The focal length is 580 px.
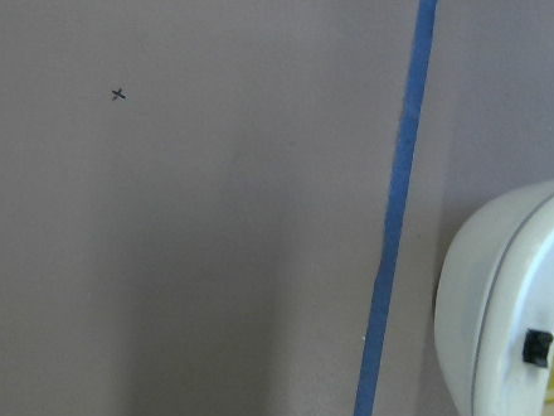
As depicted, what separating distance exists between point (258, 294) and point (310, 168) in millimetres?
78

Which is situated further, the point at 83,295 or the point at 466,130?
the point at 83,295

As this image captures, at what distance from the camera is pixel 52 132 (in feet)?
1.14

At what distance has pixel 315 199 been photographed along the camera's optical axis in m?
0.33

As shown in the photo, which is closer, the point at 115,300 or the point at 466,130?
the point at 466,130

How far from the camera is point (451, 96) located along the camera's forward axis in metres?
0.32

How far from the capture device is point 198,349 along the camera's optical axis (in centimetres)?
33.8

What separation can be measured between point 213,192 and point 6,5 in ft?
0.54

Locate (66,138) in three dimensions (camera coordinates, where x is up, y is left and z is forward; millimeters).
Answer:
(41, 124, 345)

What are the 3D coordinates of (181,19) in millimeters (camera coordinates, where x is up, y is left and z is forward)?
(107, 54, 337)

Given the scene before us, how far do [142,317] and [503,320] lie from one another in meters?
0.22

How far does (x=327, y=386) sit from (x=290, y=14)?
212mm

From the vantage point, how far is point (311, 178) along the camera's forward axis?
33.1 centimetres

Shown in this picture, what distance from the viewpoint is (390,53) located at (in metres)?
0.33

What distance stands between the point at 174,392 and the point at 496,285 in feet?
0.70

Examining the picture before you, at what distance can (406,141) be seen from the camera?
32.5 cm

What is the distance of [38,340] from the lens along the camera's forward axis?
348 mm

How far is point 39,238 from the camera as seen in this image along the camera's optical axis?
347 millimetres

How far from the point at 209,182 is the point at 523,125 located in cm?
17.7

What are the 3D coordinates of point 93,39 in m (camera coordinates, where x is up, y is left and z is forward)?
(0.098, 0.106, 0.343)
